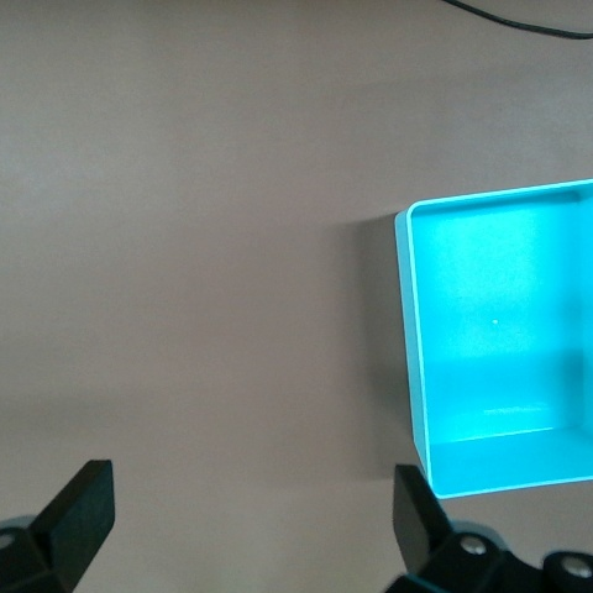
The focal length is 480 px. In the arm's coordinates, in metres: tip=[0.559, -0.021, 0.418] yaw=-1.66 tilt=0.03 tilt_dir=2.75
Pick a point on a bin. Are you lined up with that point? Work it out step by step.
Bin: at (410, 334)
Spot straight below the gripper: (280, 297)
Offset right in the picture ≈ 0.148 m
Offset up in the picture ≈ -0.037 m
Picture right, in the arm's axes = (cos(yaw), sin(yaw)) = (cos(-1.66), sin(-1.66)) = (-0.089, -0.996)
Picture up, in the arm's axes = (-sin(yaw), cos(yaw)) = (0.996, -0.089)
Move = offset right × picture right + offset up × picture up = 0.148 × (-0.089, -0.996) + (-0.037) × (0.996, -0.089) = (-0.050, -0.144) m
Target = tip + move = (0.559, -0.021) + (-0.050, -0.144) = (0.509, -0.165) m
Distance to move = √((-0.050)² + (-0.144)²) = 0.152 m
Lined up (within 0.02 m)? 0.152 ≥ 0.02, so no
